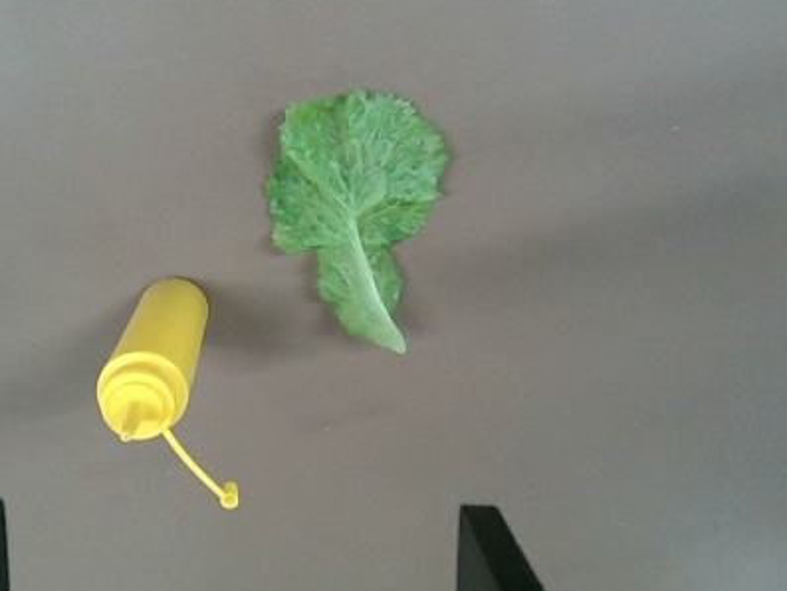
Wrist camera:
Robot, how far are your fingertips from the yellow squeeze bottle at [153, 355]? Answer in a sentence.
The separation between the fingertips and the yellow squeeze bottle at [153, 355] measures 24.2 centimeters.
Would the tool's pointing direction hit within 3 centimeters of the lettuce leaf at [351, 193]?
no
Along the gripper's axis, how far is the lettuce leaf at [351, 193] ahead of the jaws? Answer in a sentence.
Projected onto the approach axis, the distance from the fingertips to the lettuce leaf at [351, 193] comes to 33.6 centimeters.
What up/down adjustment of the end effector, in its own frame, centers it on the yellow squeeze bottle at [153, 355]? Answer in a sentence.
The up/down offset of the yellow squeeze bottle at [153, 355] from the tool axis, in the tool frame, is 2.6 centimeters down.
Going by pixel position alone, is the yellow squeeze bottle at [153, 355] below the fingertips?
No.
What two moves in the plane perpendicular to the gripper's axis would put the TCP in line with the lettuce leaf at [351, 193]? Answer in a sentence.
The in-plane displacement from the gripper axis to the lettuce leaf at [351, 193] amounts to 5.3 centimeters right and 5.3 centimeters up.
